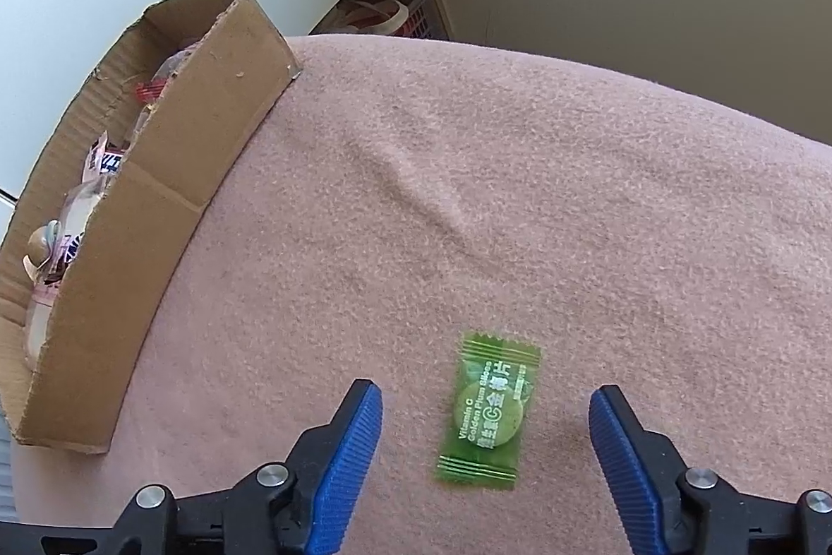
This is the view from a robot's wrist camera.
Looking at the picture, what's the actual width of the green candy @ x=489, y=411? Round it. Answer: 2 cm
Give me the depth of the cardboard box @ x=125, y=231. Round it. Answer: 14 cm
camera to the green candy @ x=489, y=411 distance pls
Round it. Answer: 13 cm
